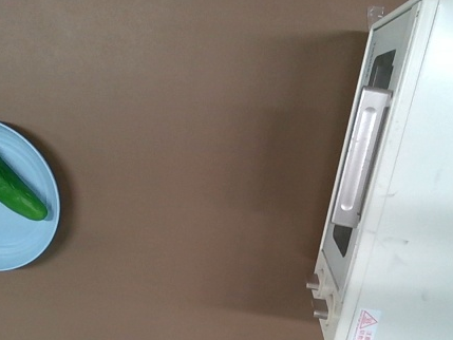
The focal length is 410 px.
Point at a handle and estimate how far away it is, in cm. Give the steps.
Position in the image: (375, 99)
Endpoints: (342, 225), (377, 89)
Apparent span = sqrt((377 - 342)^2 + (225 - 89)^2) = 140 px
Actual span: about 13.1 cm
Distance = focal length * actual span / apparent span = 410 * 13.1 / 140 = 38.4 cm
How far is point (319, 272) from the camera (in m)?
0.552
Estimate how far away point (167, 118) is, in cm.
56.2
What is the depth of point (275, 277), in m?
0.631
